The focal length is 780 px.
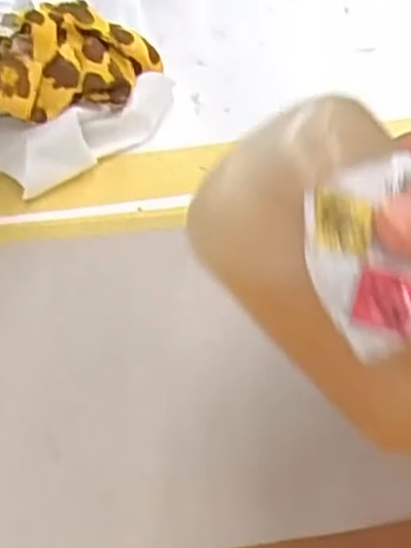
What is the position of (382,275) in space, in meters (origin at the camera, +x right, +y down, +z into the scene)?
(0.044, 0.000, 0.192)

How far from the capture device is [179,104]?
46.8 cm

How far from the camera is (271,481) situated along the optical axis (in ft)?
0.922

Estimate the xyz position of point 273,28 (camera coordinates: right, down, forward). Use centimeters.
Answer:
(4.5, -15.7, 50.6)

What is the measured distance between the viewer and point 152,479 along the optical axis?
0.293 metres

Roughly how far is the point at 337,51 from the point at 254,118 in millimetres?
80

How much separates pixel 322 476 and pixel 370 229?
0.387ft

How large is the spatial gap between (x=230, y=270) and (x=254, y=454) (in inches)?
3.83

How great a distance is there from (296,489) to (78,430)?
0.091 m

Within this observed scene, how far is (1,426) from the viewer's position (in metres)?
0.320

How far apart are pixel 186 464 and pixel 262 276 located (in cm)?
10.6

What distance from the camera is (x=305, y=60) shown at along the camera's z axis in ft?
1.569

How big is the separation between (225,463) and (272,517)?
0.028m

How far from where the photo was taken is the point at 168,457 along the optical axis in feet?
0.975

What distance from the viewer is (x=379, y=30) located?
49.7cm

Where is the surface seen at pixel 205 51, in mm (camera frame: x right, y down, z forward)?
(1, -141, 505)

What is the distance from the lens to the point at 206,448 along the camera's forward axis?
0.970 feet

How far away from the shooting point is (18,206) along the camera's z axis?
41.3 centimetres
